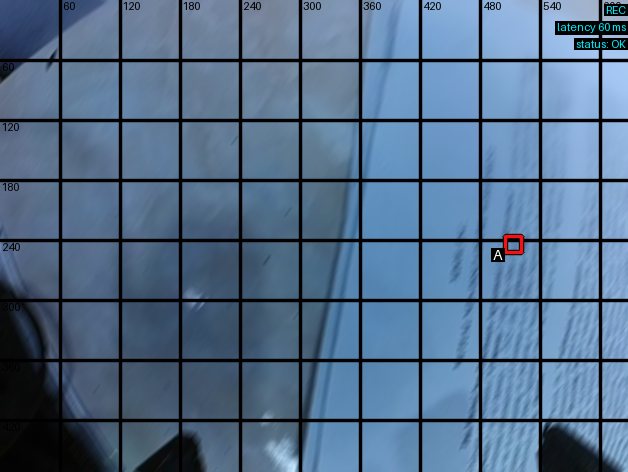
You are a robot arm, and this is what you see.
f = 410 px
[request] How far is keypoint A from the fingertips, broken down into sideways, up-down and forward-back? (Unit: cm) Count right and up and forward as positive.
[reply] [5.2, 3.0, 6.3]
